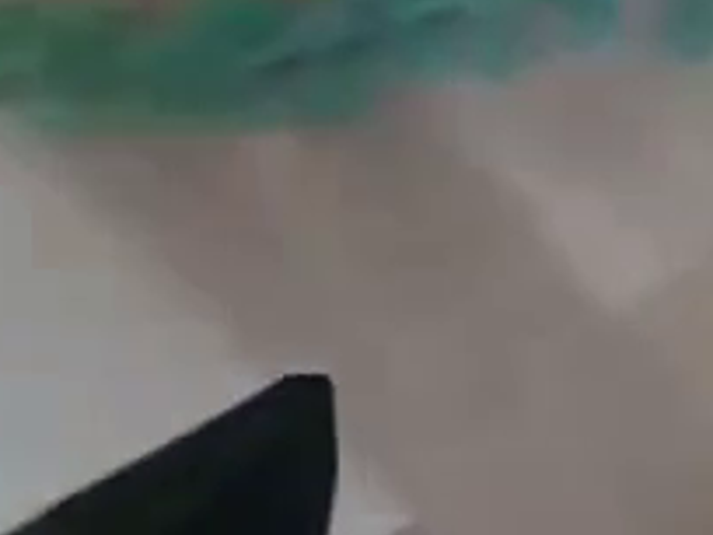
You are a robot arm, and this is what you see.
The camera is separated from the spot at x=64, y=347 by 16.7 cm.
The camera's distance to the spot at x=330, y=152 is greater than its distance to the spot at x=228, y=442 by 7.2 cm.
The straight-line distance between the spot at x=536, y=33 and the spot at x=159, y=389 is 7.4 cm.
